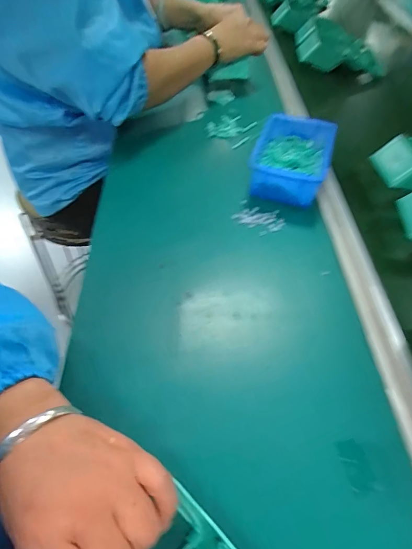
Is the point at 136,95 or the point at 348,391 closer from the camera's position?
the point at 348,391

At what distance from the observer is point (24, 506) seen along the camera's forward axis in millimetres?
191

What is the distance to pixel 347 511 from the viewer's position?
0.277 meters

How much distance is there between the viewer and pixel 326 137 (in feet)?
1.709

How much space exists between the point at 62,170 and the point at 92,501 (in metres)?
0.618

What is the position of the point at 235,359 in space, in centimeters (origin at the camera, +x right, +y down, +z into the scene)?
(2.9, 8.5, 35.3)

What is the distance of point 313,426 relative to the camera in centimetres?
31.2

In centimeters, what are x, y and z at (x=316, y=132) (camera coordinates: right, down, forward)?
(16.5, -21.4, 53.4)

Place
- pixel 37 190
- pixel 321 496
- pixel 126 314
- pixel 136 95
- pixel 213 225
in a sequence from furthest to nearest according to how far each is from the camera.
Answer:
1. pixel 37 190
2. pixel 136 95
3. pixel 213 225
4. pixel 126 314
5. pixel 321 496

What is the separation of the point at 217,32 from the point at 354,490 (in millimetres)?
681

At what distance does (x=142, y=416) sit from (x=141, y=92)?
44.3cm

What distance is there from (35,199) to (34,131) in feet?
0.530

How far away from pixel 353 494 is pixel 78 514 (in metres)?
0.209

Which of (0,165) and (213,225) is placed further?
(0,165)

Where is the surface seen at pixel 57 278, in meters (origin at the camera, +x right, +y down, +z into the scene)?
(-0.470, 0.012, 1.122)

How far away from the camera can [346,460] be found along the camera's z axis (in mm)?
289

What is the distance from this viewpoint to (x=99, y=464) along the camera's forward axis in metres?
0.211

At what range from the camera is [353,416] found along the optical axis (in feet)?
1.022

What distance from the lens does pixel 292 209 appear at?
47.3 centimetres

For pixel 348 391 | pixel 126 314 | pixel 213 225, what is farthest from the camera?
pixel 213 225

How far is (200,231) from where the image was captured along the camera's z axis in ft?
1.436

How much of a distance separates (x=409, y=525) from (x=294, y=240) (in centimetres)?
29.1

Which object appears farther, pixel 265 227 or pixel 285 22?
pixel 285 22
